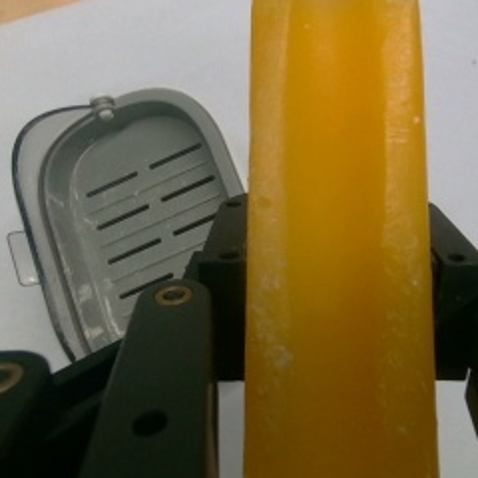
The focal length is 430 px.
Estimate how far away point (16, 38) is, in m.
0.232
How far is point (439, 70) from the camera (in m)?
0.270
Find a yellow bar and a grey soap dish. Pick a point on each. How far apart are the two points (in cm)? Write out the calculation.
Yellow bar: at (341, 423), depth ~ 7.0 cm
Grey soap dish: at (124, 176), depth ~ 19.2 cm
Difference in the image plane ~ 10.2 cm
Depth difference = 19.2 - 7.0 = 12.2 cm
Straight-line distance = sqrt(difference in the image plane**2 + depth difference**2) = sqrt(10.2**2 + 12.2**2) = 15.9 cm
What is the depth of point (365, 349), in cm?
7.1
